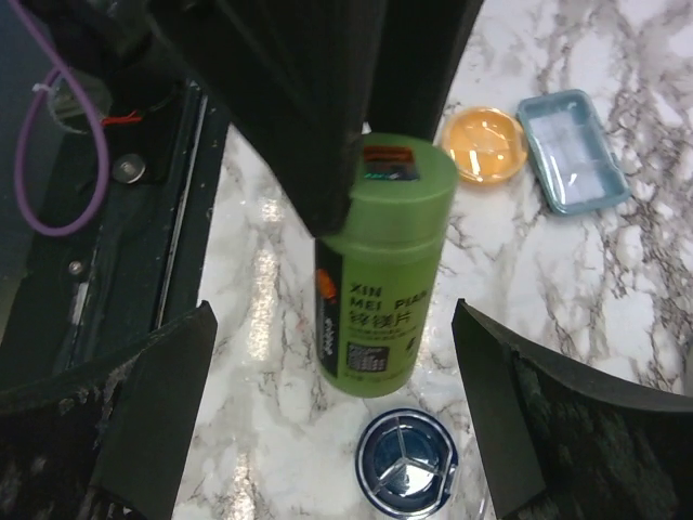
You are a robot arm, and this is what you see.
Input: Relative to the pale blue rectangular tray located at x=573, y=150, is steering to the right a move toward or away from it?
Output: toward
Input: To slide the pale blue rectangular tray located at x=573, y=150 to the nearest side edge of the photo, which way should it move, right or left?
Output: right
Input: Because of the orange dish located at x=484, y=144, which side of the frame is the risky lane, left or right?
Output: right
